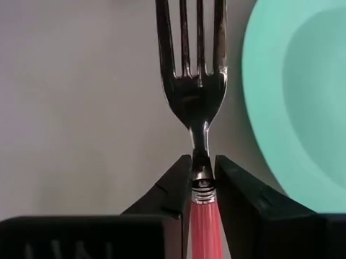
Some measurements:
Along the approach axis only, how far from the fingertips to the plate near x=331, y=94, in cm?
10.0 centimeters.

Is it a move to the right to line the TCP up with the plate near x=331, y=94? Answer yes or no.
Yes.

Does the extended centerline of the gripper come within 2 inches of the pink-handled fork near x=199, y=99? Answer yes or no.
Yes.

